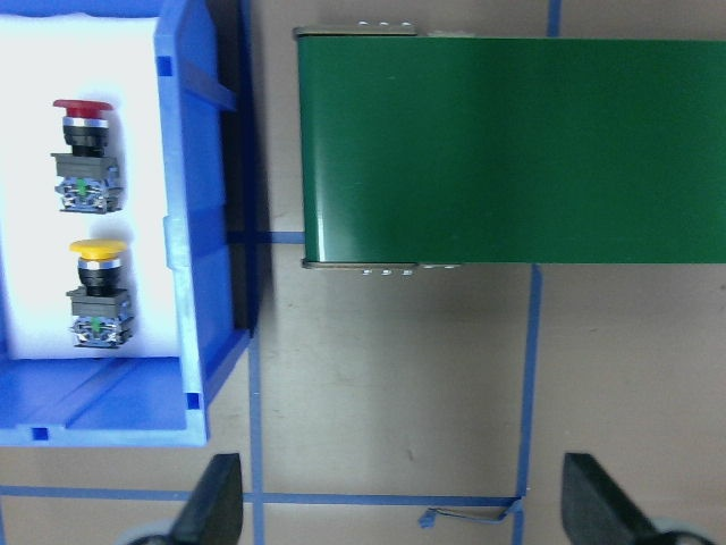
Measured in the wrist cam image, the yellow button at (94,249)'s vertical distance from the end effector's aim line is 2.0 in up.
The lateral offset of the yellow button at (94,249) from the gripper fingertips is 8.3 in left.
For the fingertips to be even with the yellow button at (94,249), the arm must advance 8.8 in.
